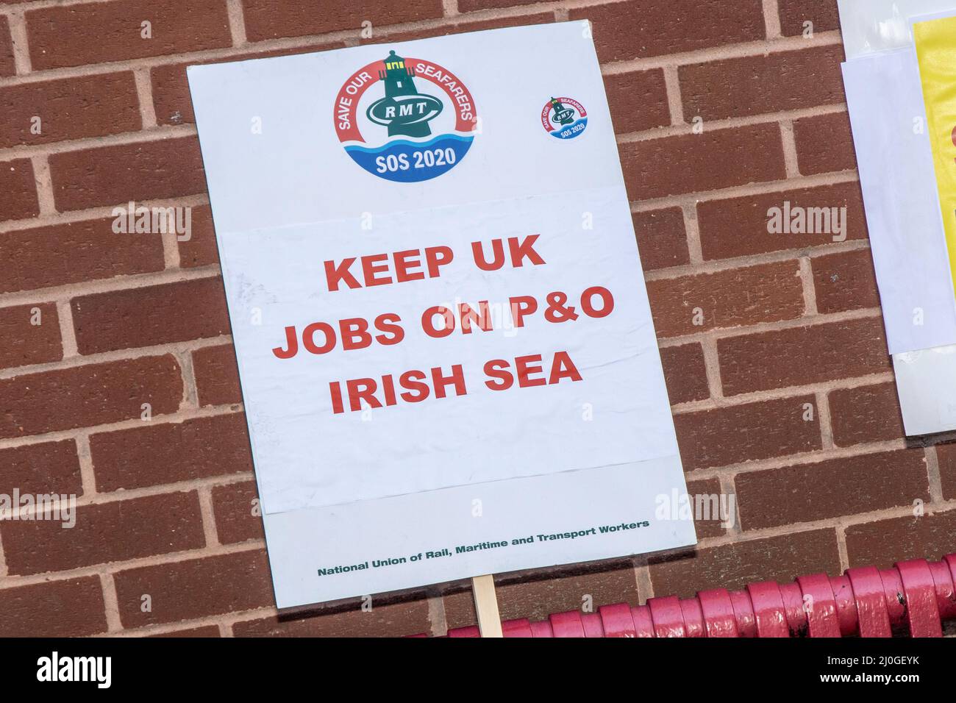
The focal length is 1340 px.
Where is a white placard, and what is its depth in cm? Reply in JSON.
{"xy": [408, 377], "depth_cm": 167.2}
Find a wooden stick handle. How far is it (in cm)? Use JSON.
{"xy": [487, 605], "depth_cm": 166.2}
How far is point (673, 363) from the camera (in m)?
1.750
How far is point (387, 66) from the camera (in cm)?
169.9
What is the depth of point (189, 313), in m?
1.703
